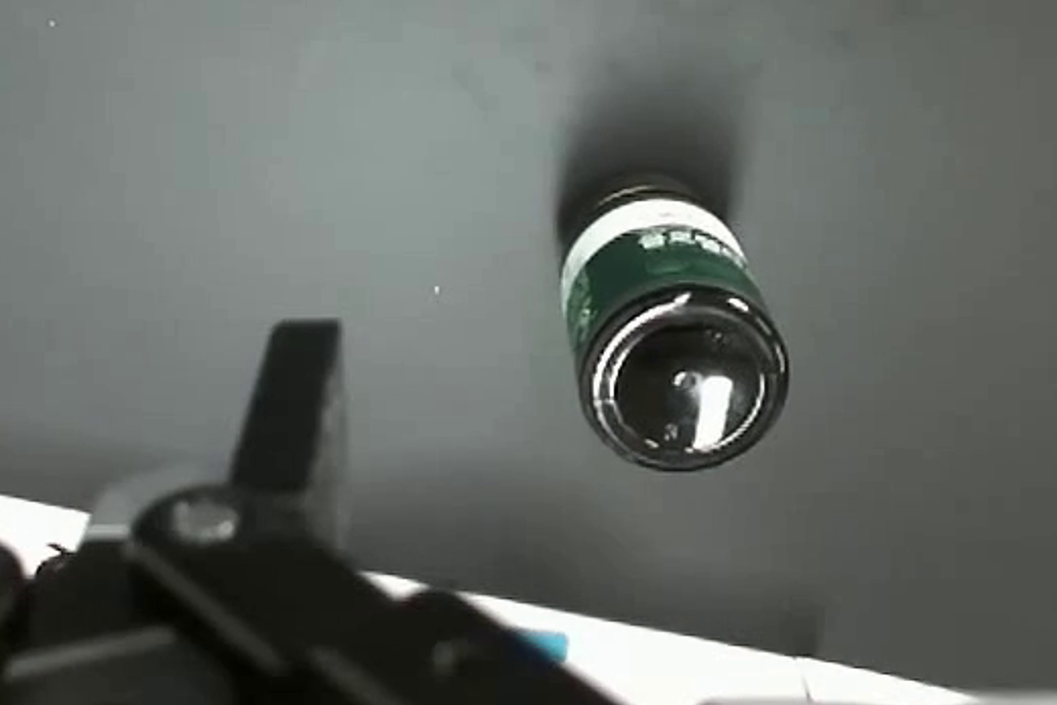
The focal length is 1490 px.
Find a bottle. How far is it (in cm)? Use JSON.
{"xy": [671, 330], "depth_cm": 44.0}
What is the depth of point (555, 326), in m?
0.568
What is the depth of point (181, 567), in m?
0.108
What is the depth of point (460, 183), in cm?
54.4
